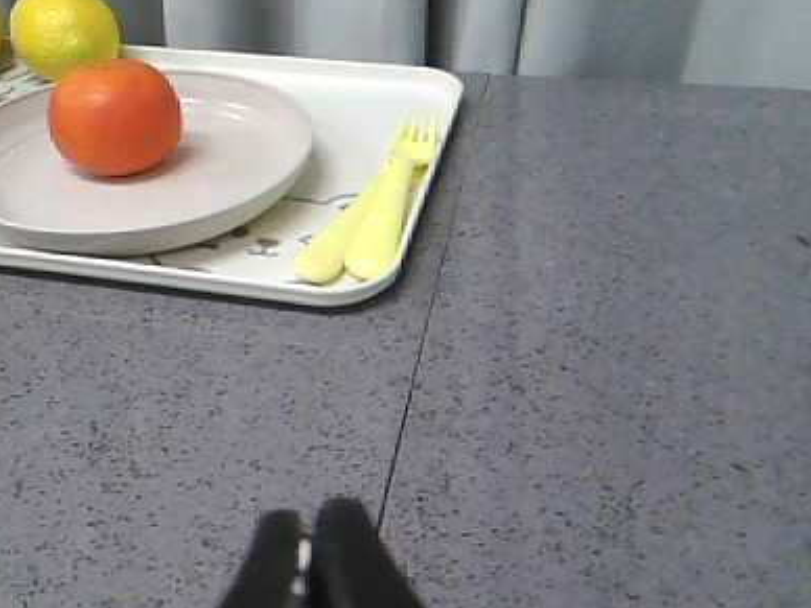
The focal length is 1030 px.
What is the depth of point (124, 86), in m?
0.536
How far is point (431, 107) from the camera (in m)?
0.633
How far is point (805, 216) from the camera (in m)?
0.516
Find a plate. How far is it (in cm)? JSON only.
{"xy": [243, 149], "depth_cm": 58.6}
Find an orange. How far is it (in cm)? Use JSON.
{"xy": [113, 111], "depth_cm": 53.2}
